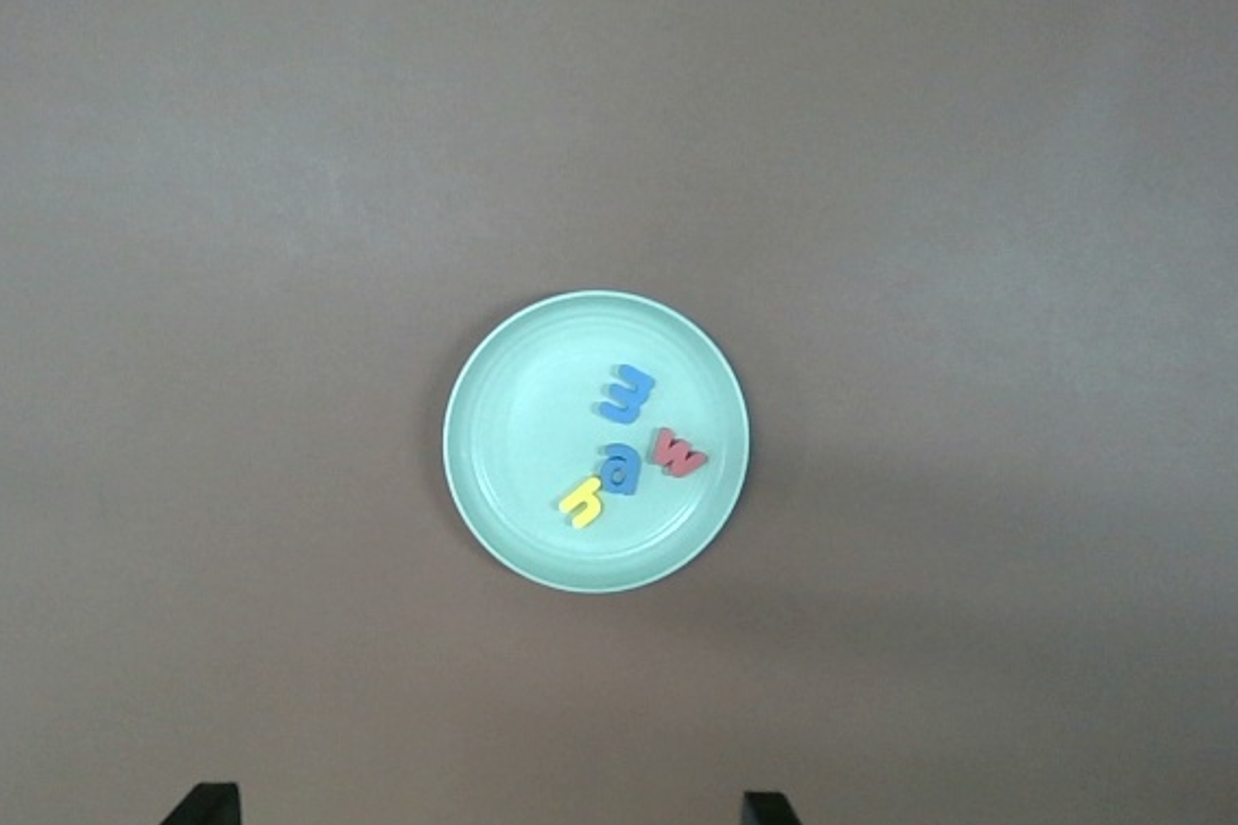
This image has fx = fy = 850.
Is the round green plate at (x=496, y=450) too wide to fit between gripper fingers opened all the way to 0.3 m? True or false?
False.
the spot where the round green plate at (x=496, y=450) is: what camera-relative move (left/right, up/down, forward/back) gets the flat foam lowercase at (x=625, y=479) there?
0.087 m to the left, 0.019 m up, 0.001 m back.
